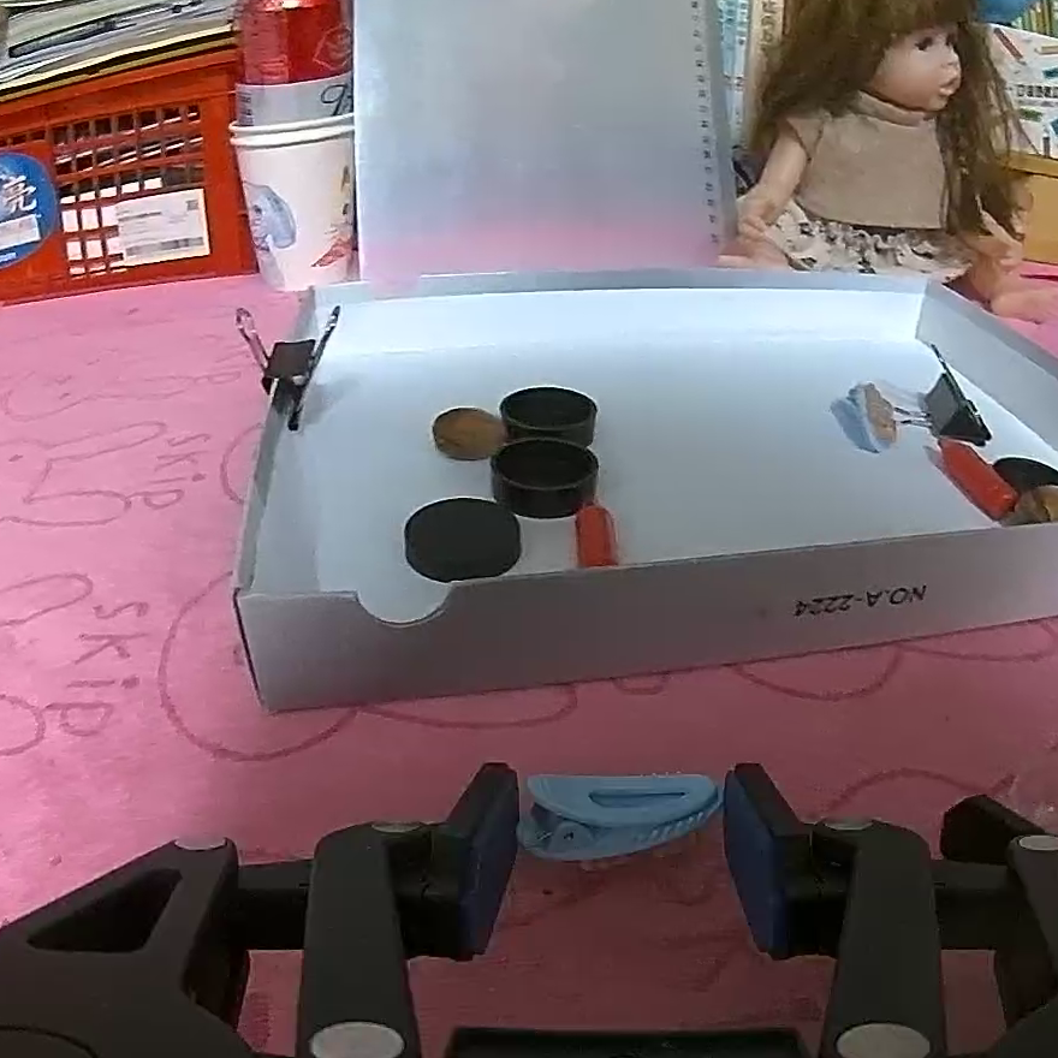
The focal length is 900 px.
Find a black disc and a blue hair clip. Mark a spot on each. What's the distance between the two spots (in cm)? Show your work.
Black disc: at (461, 539), depth ≈ 25.1 cm
Blue hair clip: at (617, 820), depth ≈ 15.7 cm
Difference across the image ≈ 7.0 cm
Depth difference = 25.1 − 15.7 = 9.4 cm
Total distance = √(difference across the image² + depth difference²) = √(7.0² + 9.4²) = 11.7 cm
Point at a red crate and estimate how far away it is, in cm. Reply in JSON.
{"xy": [5, 207], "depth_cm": 44.3}
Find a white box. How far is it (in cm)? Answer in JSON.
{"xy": [727, 616], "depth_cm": 21.2}
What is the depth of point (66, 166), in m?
0.441
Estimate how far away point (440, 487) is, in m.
0.283
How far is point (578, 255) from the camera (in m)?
0.486
